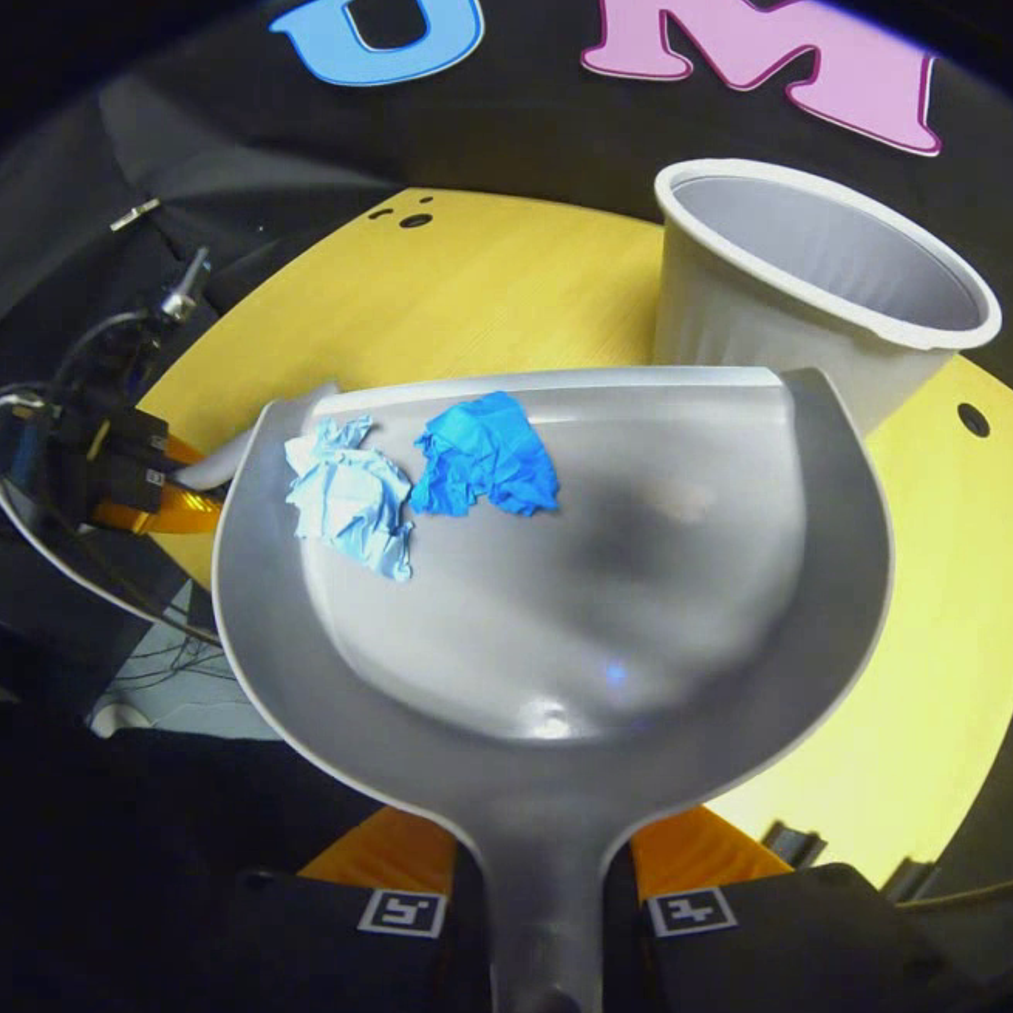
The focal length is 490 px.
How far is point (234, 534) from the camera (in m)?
0.138
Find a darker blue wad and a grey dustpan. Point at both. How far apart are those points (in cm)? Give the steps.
Darker blue wad: at (486, 457), depth ≈ 16.6 cm
Grey dustpan: at (594, 603), depth ≈ 15.5 cm
Gap across the image ≈ 6.6 cm
Depth gap = 16.6 - 15.5 = 1.1 cm
Distance = √(gap across the image² + depth gap²) = √(6.6² + 1.1²) = 6.7 cm
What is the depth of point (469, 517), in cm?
16.7
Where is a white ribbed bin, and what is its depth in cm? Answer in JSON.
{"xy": [811, 294], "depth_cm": 12.9}
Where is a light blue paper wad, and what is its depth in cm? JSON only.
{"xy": [350, 503], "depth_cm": 16.4}
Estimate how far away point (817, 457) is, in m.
0.149
